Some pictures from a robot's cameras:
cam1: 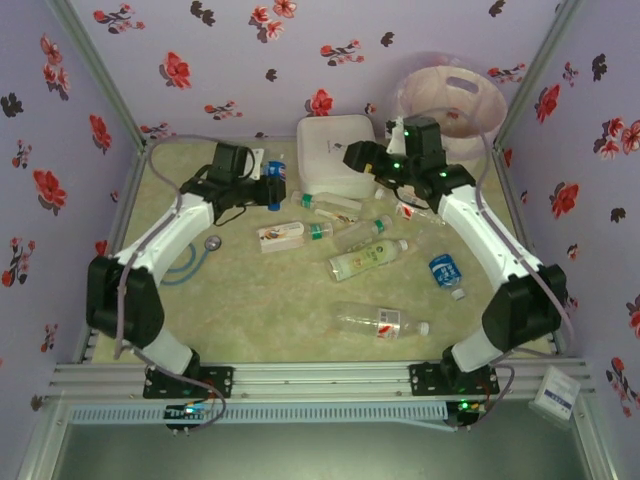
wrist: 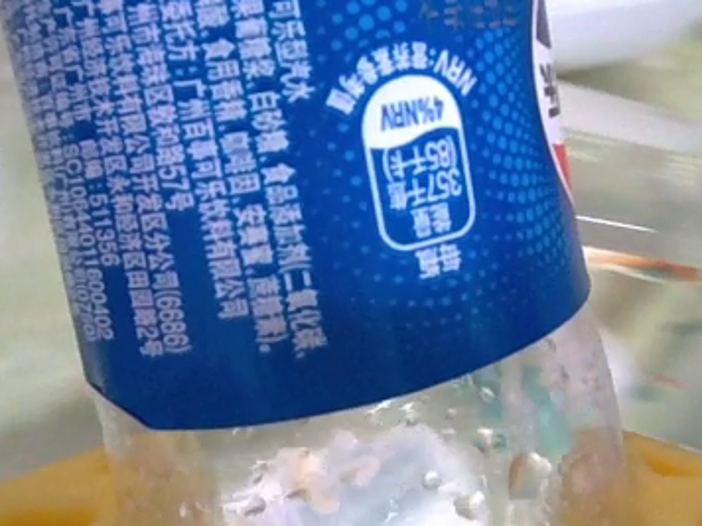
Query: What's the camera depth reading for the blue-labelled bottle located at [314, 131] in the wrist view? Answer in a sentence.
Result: From where the picture was taken, the blue-labelled bottle located at [314, 131] in the wrist view is about 56 mm away.
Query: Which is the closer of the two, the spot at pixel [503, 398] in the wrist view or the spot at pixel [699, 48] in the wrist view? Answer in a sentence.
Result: Weighing the spot at pixel [503, 398] in the wrist view against the spot at pixel [699, 48] in the wrist view for camera distance, the nearer is the spot at pixel [503, 398] in the wrist view.
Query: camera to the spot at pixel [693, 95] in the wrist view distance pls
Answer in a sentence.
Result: Along the camera's viewing axis, the spot at pixel [693, 95] in the wrist view is 359 mm out.
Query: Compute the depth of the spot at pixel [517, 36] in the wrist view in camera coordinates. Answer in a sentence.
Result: Seen from the camera, the spot at pixel [517, 36] in the wrist view lies at a depth of 64 mm.
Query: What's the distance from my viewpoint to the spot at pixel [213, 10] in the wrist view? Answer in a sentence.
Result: Seen from the camera, the spot at pixel [213, 10] in the wrist view lies at a depth of 54 mm.
